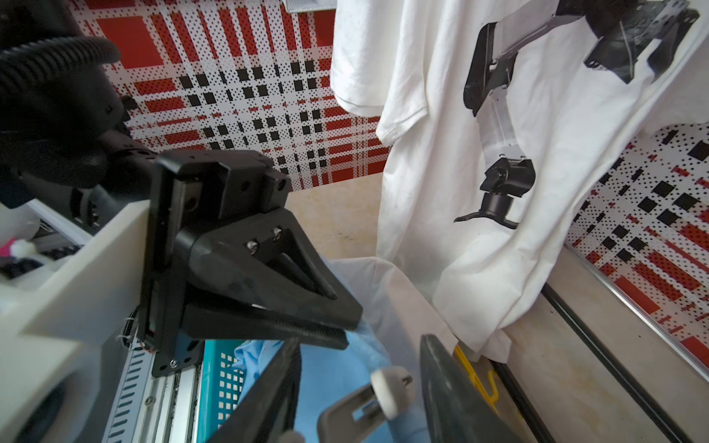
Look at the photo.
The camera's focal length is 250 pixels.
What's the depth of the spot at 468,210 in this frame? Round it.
From the viewpoint of this photo, the spot at 468,210 is 38 cm away.
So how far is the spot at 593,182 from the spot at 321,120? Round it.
Going straight from the spot at 593,182 to the spot at 321,120 covers 54 cm.
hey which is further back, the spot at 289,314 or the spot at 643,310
Of the spot at 289,314 and the spot at 643,310, the one with the larger depth is the spot at 643,310.
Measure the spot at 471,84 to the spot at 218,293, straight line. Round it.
The spot at 471,84 and the spot at 218,293 sit about 29 cm from each other.
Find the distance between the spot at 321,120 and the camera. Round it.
The scene depth at the spot at 321,120 is 64 cm.
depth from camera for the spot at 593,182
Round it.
The scene depth at the spot at 593,182 is 30 cm.
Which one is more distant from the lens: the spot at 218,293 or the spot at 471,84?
In this photo, of the spot at 218,293 and the spot at 471,84, the more distant one is the spot at 471,84.
